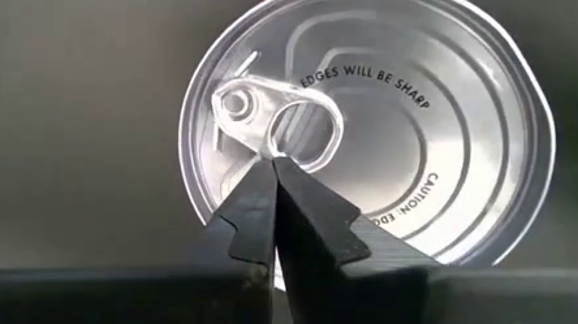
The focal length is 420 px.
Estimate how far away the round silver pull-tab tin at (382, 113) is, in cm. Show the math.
Physical size: about 11.1 cm
Endpoints: (192, 80), (554, 144)
Size in the image = sqrt((554 - 192)^2 + (144 - 80)^2) = 368 px
Depth = focal length * physical size / size in the image = 420 * 11.1 / 368 = 12.7 cm
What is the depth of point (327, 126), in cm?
13.5
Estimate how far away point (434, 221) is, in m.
0.135
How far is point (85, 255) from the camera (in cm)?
17.9
